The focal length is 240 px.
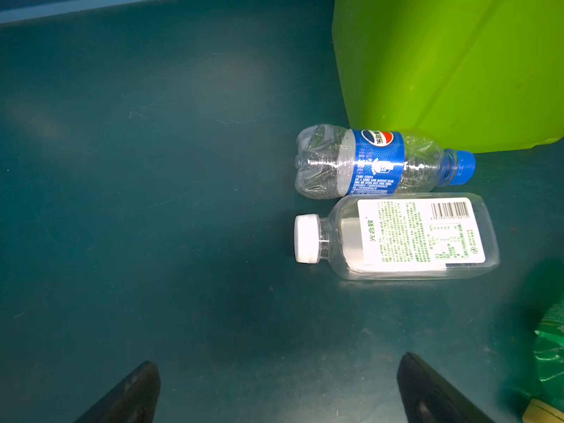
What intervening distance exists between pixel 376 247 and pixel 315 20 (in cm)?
32.1

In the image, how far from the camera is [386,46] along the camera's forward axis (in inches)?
7.44

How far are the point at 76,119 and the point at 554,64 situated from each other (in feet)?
1.475

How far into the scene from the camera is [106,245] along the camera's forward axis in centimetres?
22.8

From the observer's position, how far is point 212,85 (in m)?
0.306

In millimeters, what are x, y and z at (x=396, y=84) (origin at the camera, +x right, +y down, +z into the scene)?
(88, -90, 192)

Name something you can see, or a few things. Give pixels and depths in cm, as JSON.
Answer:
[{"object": "lime-green bin", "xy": [471, 73], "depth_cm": 17.5}]

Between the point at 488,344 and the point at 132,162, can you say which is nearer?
the point at 488,344

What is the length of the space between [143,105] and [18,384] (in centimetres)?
28.4

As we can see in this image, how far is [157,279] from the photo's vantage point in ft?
0.707

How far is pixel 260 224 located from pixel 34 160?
272mm

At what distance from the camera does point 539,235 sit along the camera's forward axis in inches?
9.25

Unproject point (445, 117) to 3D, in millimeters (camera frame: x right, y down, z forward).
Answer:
(137, -73, 209)

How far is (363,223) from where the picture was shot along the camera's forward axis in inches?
7.58

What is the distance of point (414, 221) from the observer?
0.195 metres

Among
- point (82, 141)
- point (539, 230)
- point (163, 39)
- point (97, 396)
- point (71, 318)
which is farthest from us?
point (163, 39)

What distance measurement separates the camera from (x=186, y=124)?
0.283 metres

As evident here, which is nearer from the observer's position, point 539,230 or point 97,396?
point 97,396
